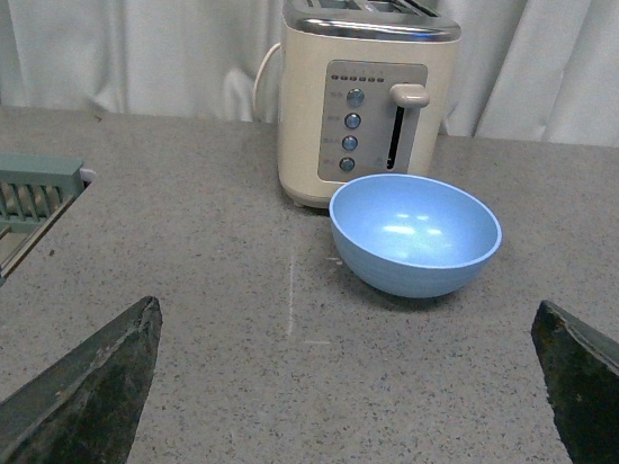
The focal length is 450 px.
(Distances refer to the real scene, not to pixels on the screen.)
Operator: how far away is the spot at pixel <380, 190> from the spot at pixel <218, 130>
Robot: Around 32.1 centimeters, point to point.
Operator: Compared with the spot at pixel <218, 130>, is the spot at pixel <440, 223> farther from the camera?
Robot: nope
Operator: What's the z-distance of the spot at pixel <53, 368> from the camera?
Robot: Somewhere near 7.3 centimeters.
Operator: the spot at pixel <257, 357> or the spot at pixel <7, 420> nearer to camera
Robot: That's the spot at pixel <7, 420>.
